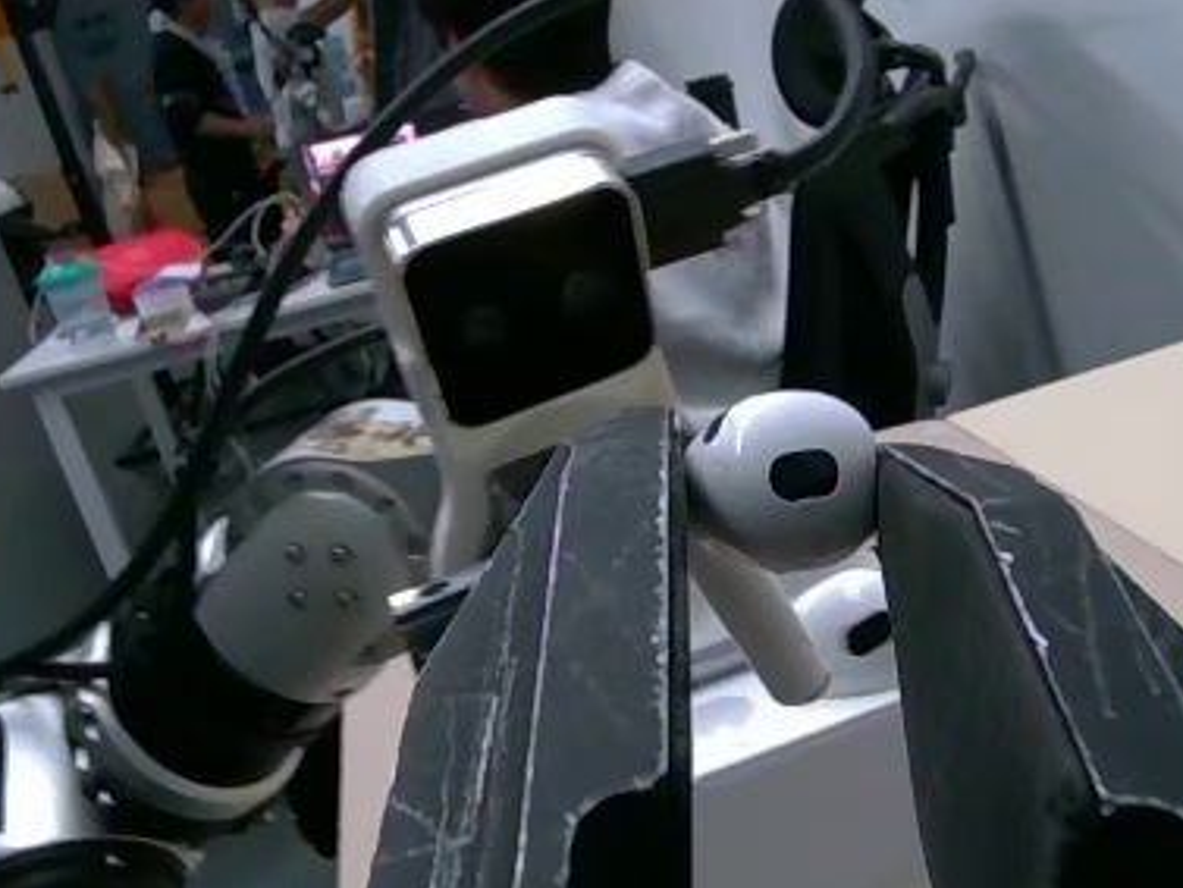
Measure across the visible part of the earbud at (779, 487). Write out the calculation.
Physical size ≈ 1.5 cm
Edge pixels: (779, 393), (779, 569)
Size in pixels = 569 − 393 = 176 px
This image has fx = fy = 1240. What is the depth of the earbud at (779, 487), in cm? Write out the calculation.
Distance = focal length × physical size / size in pixels = 1240 × 1.5 / 176 = 10.6 cm
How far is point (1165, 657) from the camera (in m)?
0.068
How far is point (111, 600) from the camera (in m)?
0.330
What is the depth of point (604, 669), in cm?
6.5
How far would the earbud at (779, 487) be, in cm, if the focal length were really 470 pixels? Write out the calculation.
Distance = focal length × physical size / size in pixels = 470 × 1.5 / 176 = 4.0 cm
